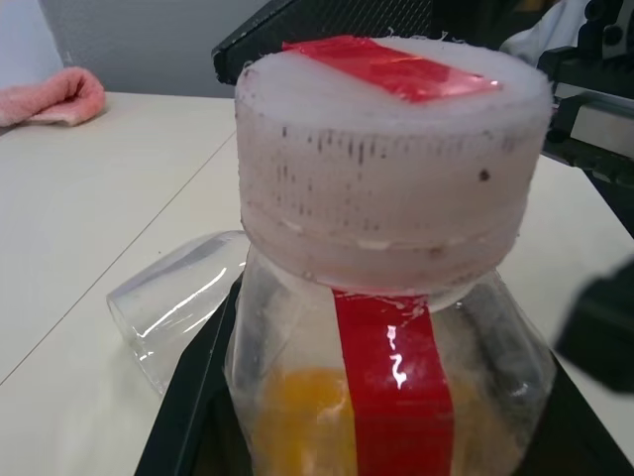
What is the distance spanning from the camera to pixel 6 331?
0.24 metres

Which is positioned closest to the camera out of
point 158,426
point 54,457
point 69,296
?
point 158,426

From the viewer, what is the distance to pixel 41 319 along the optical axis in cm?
24.3

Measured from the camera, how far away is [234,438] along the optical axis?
0.06 metres

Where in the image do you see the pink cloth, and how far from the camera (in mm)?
(54, 97), 526 mm

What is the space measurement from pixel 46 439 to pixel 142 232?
16.9 cm

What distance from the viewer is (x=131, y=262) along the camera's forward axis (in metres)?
0.29

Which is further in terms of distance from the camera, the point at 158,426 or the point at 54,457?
the point at 54,457

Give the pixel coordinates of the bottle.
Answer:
(387, 297)

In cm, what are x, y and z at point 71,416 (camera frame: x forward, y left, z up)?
(19.4, 12.3, -8.8)

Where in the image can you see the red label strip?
(397, 382)

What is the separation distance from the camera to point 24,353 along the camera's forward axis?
0.734 ft

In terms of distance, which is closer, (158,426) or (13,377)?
(158,426)

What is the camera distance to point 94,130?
501mm

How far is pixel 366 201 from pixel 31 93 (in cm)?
62.6

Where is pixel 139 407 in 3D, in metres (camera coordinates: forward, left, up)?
(0.197, 0.091, -0.085)

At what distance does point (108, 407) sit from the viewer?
198mm

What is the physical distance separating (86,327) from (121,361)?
1.56 inches

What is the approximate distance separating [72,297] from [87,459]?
11.8cm

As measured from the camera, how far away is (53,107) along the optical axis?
1.714ft
